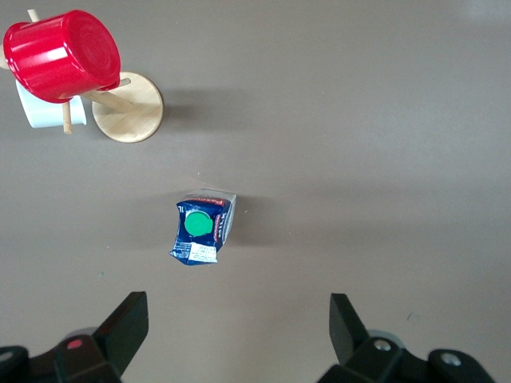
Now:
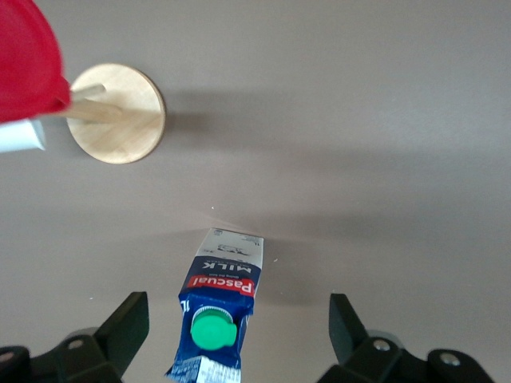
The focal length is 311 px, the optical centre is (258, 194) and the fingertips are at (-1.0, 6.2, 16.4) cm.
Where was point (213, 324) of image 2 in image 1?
[198, 219]
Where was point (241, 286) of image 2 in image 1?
[215, 201]
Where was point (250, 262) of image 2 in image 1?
[224, 198]
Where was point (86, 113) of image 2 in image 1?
[112, 101]
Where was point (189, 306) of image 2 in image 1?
[183, 210]
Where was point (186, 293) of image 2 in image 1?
[181, 202]
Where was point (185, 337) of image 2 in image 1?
[181, 229]
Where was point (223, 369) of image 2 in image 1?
[205, 248]
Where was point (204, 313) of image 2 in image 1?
[192, 213]
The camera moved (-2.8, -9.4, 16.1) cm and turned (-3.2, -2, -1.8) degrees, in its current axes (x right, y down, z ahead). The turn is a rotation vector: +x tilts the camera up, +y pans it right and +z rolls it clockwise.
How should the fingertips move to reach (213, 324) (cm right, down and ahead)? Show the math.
Match in image 1: (198, 219)
Lens distortion: small
With the camera's turn undone = (198, 219) rotated by (3.2, 2, 1.8) degrees = (209, 200)
Parallax in y = 200 - 324 = -124 px
Pixels from centre = 200 - 194 = 6 px
Depth = (focal length · move down - pixels from centre · move ahead) / parallax = (311 · (-9.4) - 6 · 16.1) / (-124) = (-2923.4 - 96.6) / (-124) = -3020 / (-124) = 24.4 cm
Right of the camera = (x - centre x) · depth / focal length = (213 - 258) · 24.4 / 311 = -3.5 cm
Down from the camera = (y - centre y) · depth / focal length = (324 - 194) · 24.4 / 311 = 10.2 cm
From the fingertips = (right, down, depth) - fingertips = (-3.5, 10.2, 24.4) - (-1.0, 6.2, 16.4) = (-2.5, 4.0, 8.0) cm
Between the fingers? no
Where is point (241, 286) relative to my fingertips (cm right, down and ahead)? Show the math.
Match in image 1: (215, 201)
Lens distortion: small
With the camera's turn undone = (215, 201) rotated by (3.2, 2, 1.8) degrees = (226, 182)
Parallax in y = 182 - 286 = -104 px
Pixels from centre = 182 - 194 = -12 px
Depth = (focal length · move down - pixels from centre · move ahead) / parallax = (311 · (-9.4) - (-12) · 16.1) / (-104) = (-2923.4 - (-193.2)) / (-104) = -2730.2 / (-104) = 26.3 cm
Right of the camera = (x - centre x) · depth / focal length = (241 - 258) · 26.3 / 311 = -1.4 cm
Down from the camera = (y - centre y) · depth / focal length = (286 - 194) · 26.3 / 311 = 7.8 cm
From the fingertips = (right, down, depth) - fingertips = (-1.4, 7.8, 26.3) - (-1.0, 6.2, 16.4) = (-0.4, 1.6, 9.9) cm
Between the fingers? no
